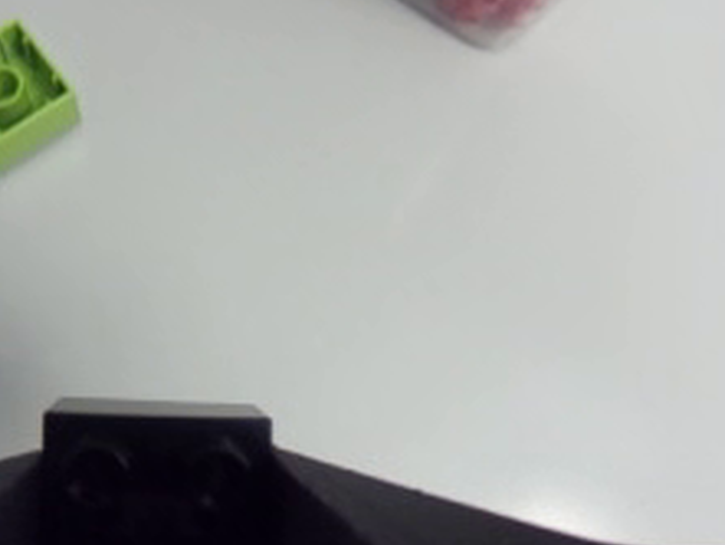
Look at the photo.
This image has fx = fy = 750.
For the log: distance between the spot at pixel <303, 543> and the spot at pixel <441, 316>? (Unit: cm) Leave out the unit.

14

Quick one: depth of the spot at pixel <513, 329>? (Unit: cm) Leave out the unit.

22

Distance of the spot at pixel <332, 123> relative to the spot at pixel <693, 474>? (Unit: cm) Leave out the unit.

17

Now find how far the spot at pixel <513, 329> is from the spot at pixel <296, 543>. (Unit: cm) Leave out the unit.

15

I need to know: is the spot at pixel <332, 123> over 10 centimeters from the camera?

Yes.

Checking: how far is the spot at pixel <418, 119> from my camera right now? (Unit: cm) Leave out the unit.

23

